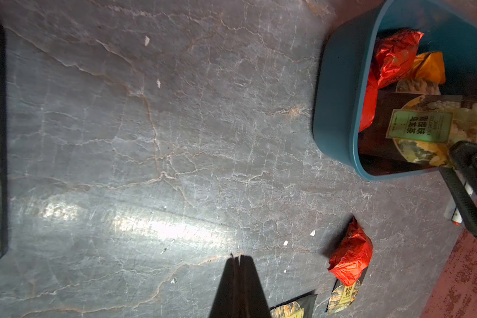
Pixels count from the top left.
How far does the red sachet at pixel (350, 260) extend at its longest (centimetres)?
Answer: 7.5 centimetres
